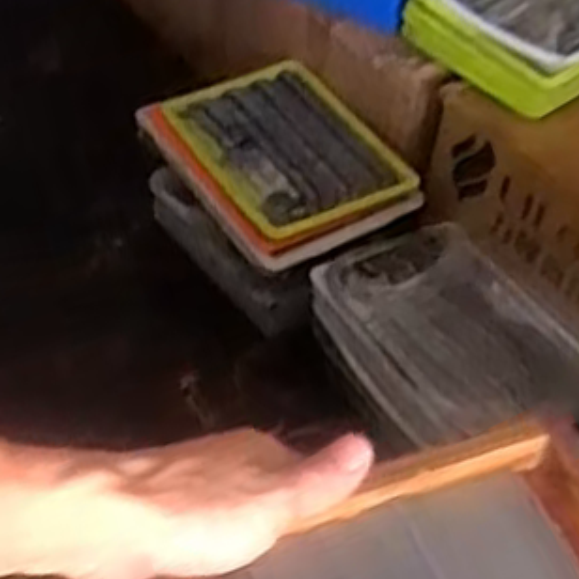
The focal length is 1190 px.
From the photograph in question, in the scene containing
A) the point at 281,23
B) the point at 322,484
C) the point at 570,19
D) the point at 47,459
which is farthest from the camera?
the point at 281,23

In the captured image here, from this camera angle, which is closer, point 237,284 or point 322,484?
point 322,484

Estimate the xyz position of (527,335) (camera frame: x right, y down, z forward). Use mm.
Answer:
(239, 45, 1255)

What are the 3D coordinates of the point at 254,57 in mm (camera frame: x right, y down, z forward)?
(-45, -303, 1551)

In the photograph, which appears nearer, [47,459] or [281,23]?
[47,459]

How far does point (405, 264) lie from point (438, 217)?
0.088 meters

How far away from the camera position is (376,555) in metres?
0.527

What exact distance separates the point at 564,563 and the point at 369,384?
26.11 inches

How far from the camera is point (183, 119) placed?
1449mm

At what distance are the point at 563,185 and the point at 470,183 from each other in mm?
100

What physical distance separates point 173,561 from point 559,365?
811 millimetres

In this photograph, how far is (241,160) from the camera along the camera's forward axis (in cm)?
139.7

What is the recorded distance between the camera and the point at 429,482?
0.556 m

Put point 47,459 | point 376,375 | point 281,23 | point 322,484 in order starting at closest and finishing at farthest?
point 47,459 < point 322,484 < point 376,375 < point 281,23

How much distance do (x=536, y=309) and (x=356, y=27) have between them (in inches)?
15.13

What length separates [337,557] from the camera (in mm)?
529

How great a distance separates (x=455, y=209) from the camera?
1.356 meters

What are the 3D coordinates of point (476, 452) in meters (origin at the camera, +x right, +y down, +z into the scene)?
(0.084, 0.073, 0.561)

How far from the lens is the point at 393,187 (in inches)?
52.89

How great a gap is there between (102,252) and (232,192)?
0.208 m

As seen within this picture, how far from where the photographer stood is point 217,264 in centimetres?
139.9

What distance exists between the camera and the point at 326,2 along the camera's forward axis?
4.664ft

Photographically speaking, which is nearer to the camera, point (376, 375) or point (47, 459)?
point (47, 459)
